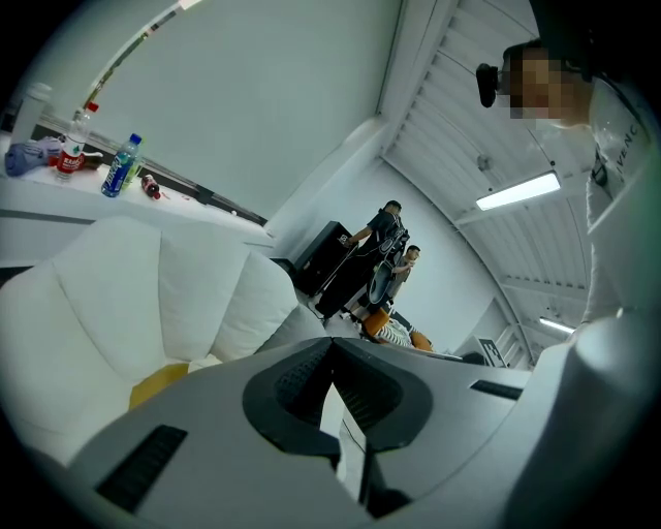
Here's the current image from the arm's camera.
[INFO] lens-to-point <281, 129> distance (m): 1.0
[INFO] lens-to-point <428, 218> distance (m): 3.0
[INFO] lens-to-point <431, 279> distance (m): 3.1
